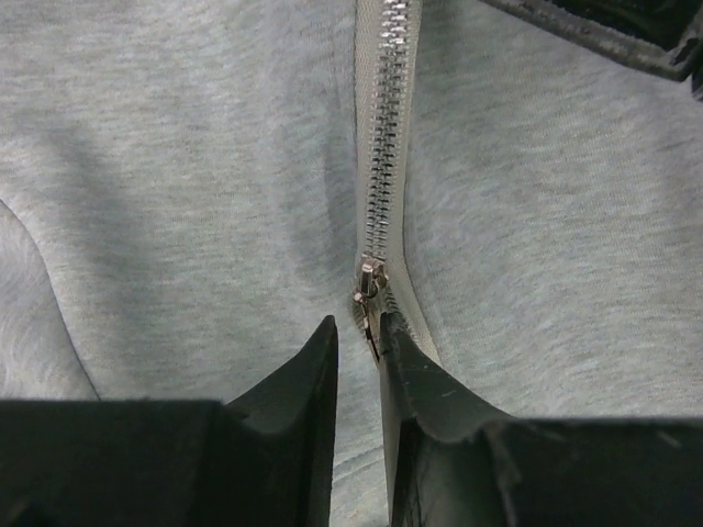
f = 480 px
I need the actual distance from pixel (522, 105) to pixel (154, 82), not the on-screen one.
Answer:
Around 0.135 meters, point to point.
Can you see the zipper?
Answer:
yep
